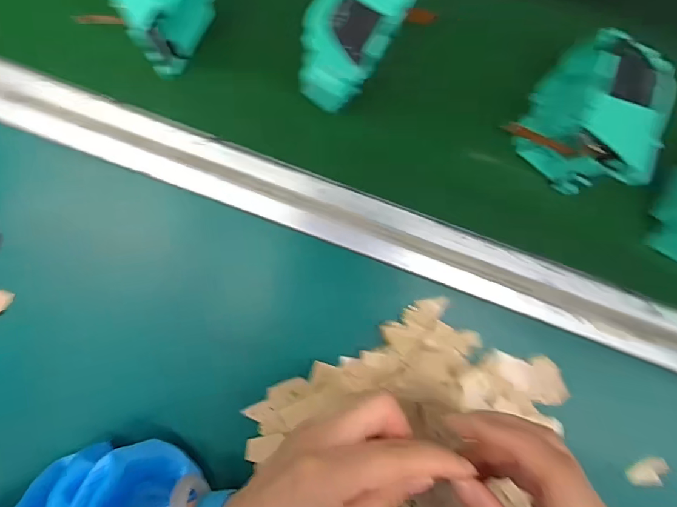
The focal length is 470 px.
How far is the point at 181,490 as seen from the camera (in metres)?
0.265

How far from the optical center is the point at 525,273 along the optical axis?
0.344 metres

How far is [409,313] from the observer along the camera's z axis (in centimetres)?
33.1

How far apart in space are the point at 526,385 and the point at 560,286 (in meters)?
0.070

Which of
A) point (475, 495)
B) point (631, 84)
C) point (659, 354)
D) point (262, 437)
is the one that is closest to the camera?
point (475, 495)

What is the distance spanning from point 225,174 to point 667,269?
0.319 metres

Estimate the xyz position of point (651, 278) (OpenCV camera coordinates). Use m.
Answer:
(0.229, 0.017, 0.398)

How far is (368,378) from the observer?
326 mm

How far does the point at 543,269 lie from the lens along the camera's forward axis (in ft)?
1.134

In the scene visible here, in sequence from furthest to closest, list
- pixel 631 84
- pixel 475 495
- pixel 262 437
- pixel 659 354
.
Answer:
pixel 659 354
pixel 262 437
pixel 631 84
pixel 475 495

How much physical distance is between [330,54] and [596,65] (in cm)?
14.4

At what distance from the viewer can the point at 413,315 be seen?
13.00 inches

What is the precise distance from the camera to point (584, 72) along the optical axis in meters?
0.285

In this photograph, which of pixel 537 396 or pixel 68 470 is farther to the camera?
pixel 537 396

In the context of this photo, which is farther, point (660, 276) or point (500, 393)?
point (660, 276)

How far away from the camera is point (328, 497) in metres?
0.230

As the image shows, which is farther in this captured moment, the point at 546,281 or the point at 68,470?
the point at 546,281

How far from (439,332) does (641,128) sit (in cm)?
16.2

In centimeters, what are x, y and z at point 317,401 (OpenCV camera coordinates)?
(-1.7, 10.0, 32.5)

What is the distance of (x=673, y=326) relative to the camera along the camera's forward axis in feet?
1.162

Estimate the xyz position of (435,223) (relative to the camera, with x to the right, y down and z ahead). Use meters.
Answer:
(0.064, -0.022, 0.345)

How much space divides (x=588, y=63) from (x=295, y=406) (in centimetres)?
27.4

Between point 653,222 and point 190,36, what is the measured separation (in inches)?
13.25
